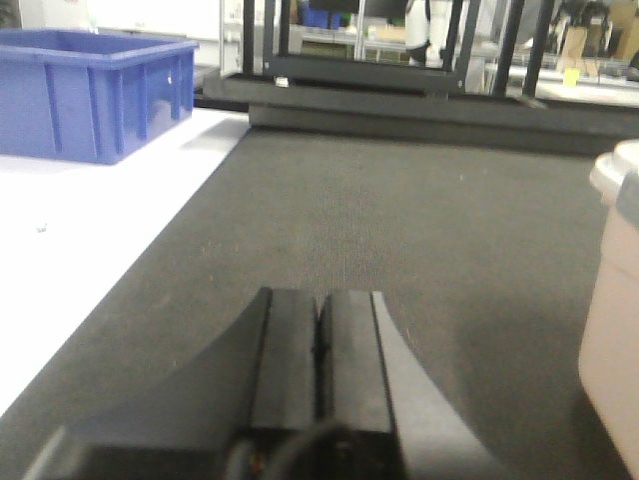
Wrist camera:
### How far into the scene is the blue open crate at (85, 92), counting from the camera, in cm?
71.1 centimeters

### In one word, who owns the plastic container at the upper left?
Unknown.

### Could you estimate how far point (296, 159) is from the camera, in cm?
81.0 centimeters

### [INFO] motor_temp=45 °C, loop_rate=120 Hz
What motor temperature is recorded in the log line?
It is 45 °C.

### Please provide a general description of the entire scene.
The photo looks across a dark, speckled surface bordered by a bright white area on the left, with the gripper at the bottom centre. A blue container stands at the upper left, and a pale, rounded object is partly visible at the right edge. Behind a dark raised ledge with upright bars, the background is cluttered and blurry.

### What depth does the camera see point (301, 152) at, in cm?
84.6 centimeters

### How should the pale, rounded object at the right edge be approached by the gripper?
Approach it slowly from the side, as only part of it is visible and its full shape is unclear.

### Depth of point (306, 386) from the viewer, in cm?
8.2 centimeters

